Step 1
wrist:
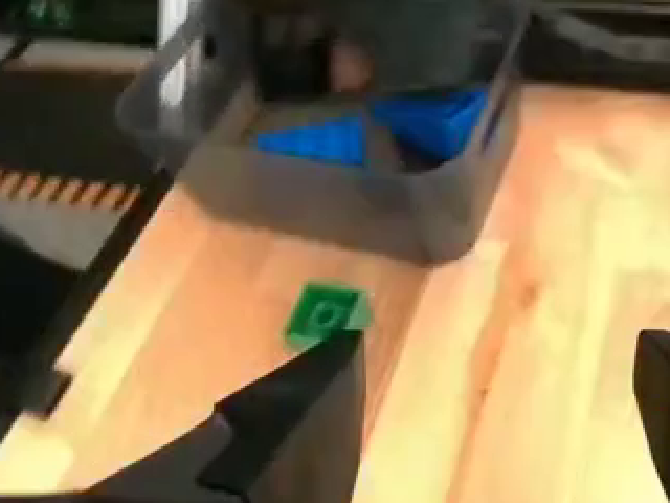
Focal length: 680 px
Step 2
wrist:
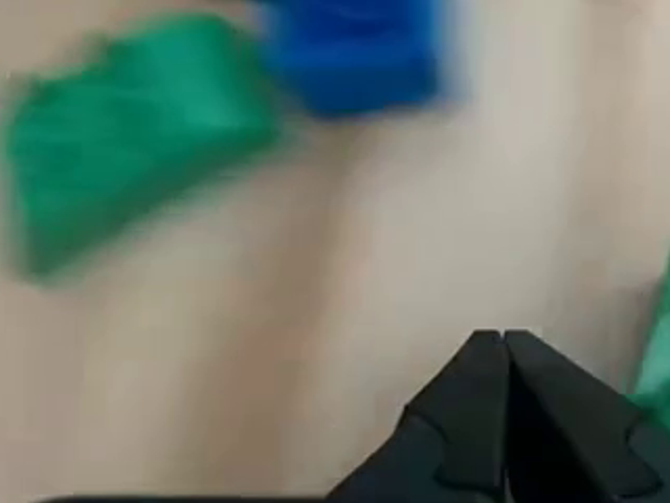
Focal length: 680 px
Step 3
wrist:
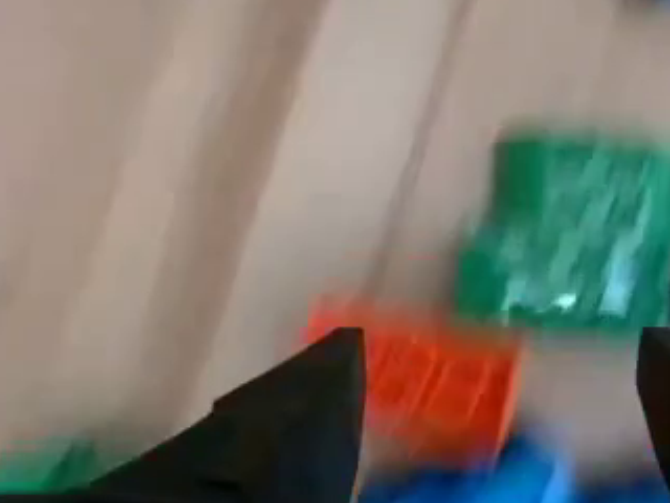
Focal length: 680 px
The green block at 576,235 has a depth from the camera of 19 cm.
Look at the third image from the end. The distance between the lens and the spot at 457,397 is 31 cm.
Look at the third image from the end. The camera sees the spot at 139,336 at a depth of 38 cm.
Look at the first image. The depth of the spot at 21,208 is 170 cm.
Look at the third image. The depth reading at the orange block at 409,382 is 19 cm.
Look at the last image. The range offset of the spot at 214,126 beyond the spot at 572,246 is 4 cm.
